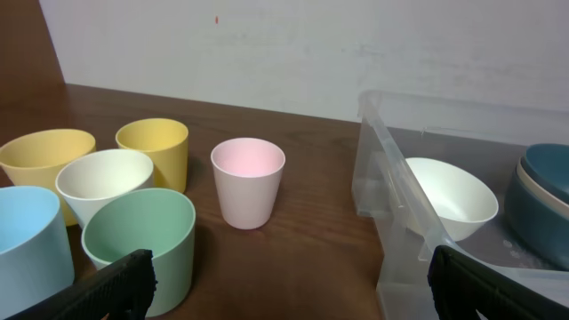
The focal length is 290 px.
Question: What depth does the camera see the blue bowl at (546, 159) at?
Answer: 0.333 metres

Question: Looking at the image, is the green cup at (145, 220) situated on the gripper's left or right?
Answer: left

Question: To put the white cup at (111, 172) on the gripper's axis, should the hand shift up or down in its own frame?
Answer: down

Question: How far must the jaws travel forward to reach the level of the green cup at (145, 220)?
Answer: 0.133 metres

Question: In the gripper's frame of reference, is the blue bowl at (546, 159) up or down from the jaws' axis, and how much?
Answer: 0.073 metres down

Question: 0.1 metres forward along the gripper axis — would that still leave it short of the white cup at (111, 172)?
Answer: yep

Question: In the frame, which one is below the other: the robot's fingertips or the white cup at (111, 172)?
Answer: the robot's fingertips

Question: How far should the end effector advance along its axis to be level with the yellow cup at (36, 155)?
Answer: 0.203 metres

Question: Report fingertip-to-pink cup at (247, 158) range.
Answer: 0.253 metres

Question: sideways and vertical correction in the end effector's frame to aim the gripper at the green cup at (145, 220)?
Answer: 0.124 metres left and 0.087 metres down

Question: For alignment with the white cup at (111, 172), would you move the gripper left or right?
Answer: left

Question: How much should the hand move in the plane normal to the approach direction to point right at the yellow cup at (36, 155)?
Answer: 0.264 metres left and 0.056 metres down

